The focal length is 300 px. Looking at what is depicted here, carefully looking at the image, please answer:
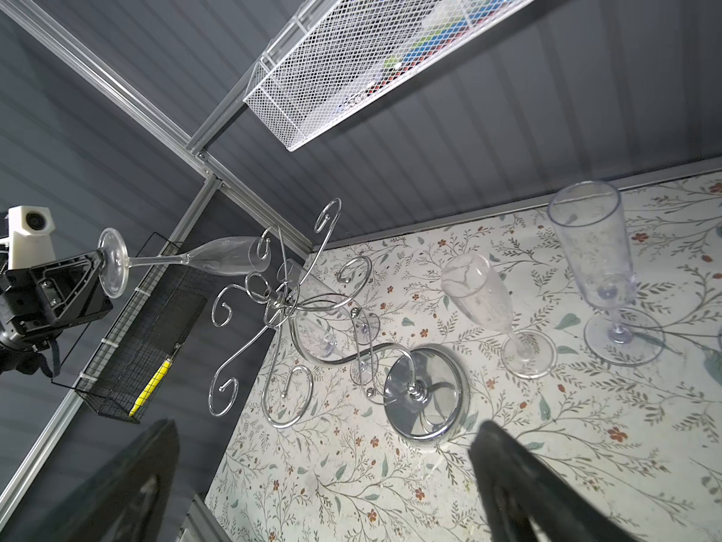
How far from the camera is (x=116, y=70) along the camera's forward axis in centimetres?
64.5

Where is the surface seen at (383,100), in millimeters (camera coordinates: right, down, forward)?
(36, -281, 533)

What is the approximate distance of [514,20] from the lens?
397mm

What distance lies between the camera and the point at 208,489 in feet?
2.529

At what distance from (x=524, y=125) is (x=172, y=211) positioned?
0.809 metres

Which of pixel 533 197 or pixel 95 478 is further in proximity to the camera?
pixel 533 197

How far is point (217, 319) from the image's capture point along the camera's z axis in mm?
833

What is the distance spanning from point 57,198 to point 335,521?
0.830 metres

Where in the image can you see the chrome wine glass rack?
(423, 390)

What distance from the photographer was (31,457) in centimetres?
53.0

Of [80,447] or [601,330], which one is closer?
[601,330]

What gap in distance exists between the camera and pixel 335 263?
35.53 inches

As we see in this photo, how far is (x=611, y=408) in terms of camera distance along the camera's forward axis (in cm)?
39.1

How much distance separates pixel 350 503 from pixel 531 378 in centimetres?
34.1

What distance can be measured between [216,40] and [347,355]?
0.636 m

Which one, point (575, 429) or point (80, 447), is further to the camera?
point (80, 447)

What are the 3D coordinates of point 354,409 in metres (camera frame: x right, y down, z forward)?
(-0.018, 0.254, 0.602)

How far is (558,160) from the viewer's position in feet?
1.791
